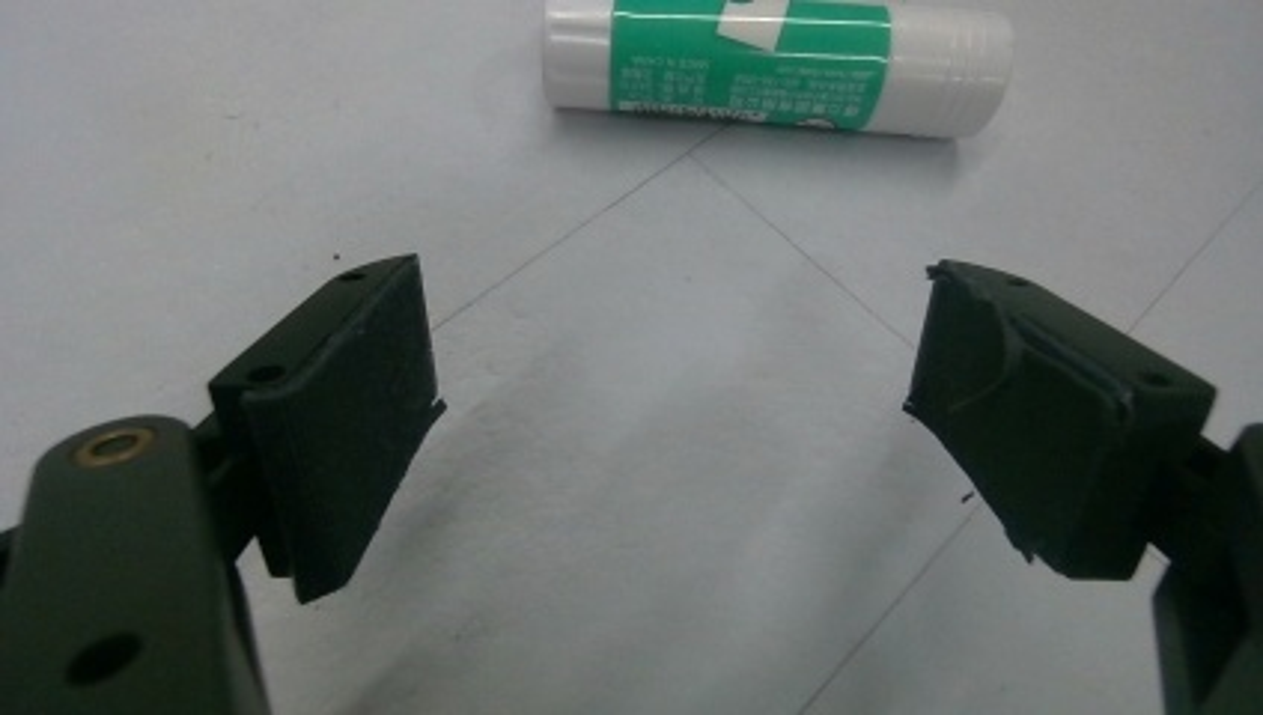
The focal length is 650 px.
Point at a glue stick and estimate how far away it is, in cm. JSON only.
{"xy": [775, 67], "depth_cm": 13.0}
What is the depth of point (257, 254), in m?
0.132
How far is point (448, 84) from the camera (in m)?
0.153
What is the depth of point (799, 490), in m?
0.115
